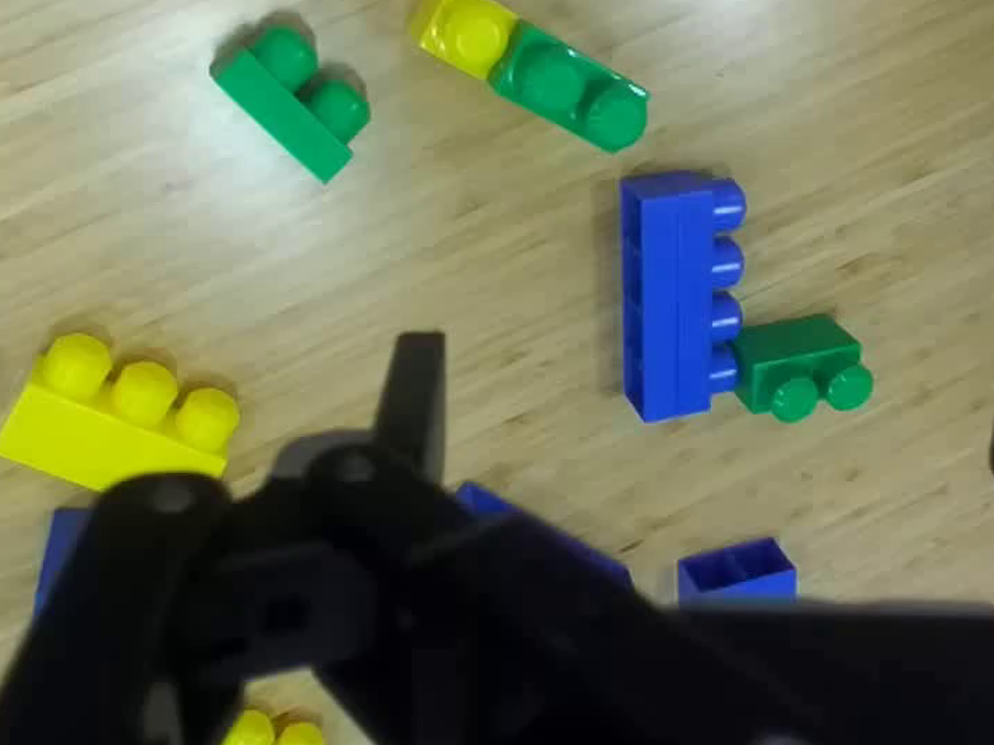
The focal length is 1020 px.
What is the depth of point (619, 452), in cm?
59.2
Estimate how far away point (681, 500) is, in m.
0.618
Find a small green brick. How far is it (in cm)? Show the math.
Position in the image: (802, 367)
Edges: (738, 379), (859, 359)
Span in pixels = √((859 - 738)² + (379 - 359)²) = 123 px
True span ≈ 6.8 cm
Distance from the camera = focal length · true span / span in pixels = 1020 · 6.8 / 123 = 56.4 cm
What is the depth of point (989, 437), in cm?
66.1
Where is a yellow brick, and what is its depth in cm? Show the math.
Position in the image: (89, 430)
Edges: (24, 388), (224, 462)
Span in pixels = √((224 - 24)² + (462 - 388)²) = 213 px
True span ≈ 9.4 cm
Distance from the camera = focal length · true span / span in pixels = 1020 · 9.4 / 213 = 45.0 cm
